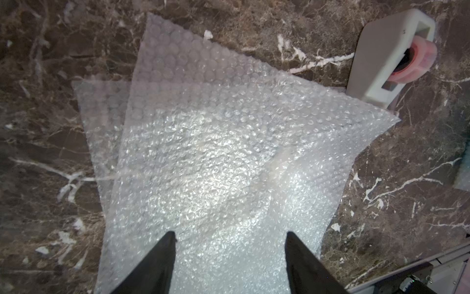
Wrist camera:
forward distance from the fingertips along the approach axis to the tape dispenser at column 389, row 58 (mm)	148
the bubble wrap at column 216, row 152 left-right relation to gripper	left
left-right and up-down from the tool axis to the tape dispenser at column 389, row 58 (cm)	right: 18.3, up: 8.7
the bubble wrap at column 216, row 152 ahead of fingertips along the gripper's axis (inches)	4.2
